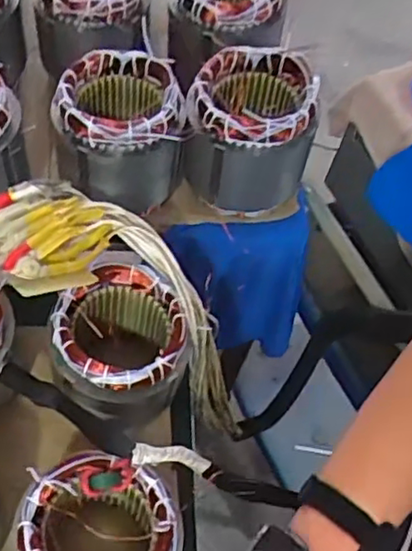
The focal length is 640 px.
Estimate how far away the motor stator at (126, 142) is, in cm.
76.4
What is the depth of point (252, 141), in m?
0.71
